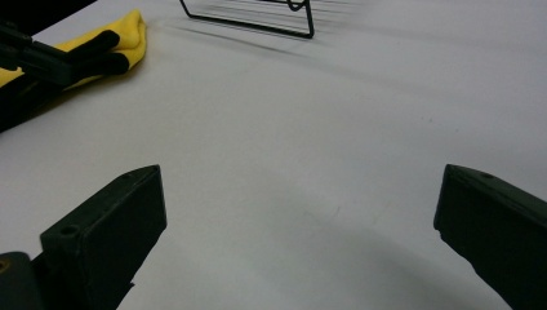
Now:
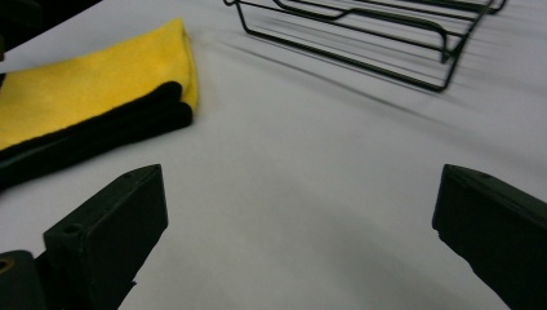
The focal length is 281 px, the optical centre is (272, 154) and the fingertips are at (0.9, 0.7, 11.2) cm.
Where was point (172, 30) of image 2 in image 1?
[129, 17]
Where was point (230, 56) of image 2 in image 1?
[173, 34]
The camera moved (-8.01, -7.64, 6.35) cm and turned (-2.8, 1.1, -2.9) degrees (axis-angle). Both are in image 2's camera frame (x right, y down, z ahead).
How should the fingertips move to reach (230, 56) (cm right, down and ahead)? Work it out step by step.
Match in image 1: (173, 34)
Lens distortion: small
With the camera's turn undone = (173, 34) rotated by (2.8, -1.1, 2.9) degrees = (171, 11)
Parallax in x = 171 − 230 = -59 px
Pixels from centre = 171 − 272 = -101 px
Depth = (focal length × move right − pixels from centre × move ahead) ÷ parallax = (281 × (-8.01) − (-101) × 6.35) ÷ (-59) = (-2250.81 − (-641.35)) ÷ (-59) = -1609.46 ÷ (-59) = 27.3 cm
Right of the camera = (x − centre x) × depth ÷ focal length = (230 − 272) × 27.3 ÷ 281 = -4.1 cm
Down from the camera = (y − centre y) × depth ÷ focal length = (56 − 154) × 27.3 ÷ 281 = -9.5 cm
Offset = (right, down, depth) − fingertips = (-4.1, -9.5, 27.3) − (0.9, 0.7, 11.2) = (-5.0, -10.2, 16.1) cm
Between the fingers? no
